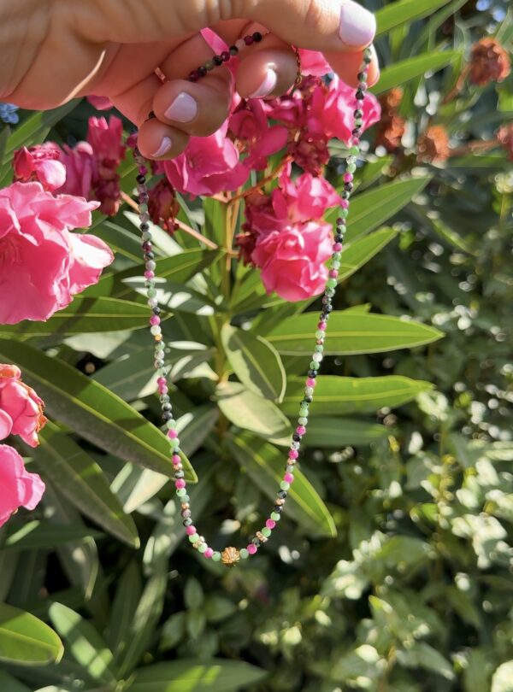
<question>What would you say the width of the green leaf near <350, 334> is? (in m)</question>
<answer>I'd put it at 0.019 m.</answer>
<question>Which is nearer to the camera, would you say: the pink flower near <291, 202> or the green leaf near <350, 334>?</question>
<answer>The pink flower sits closer.</answer>
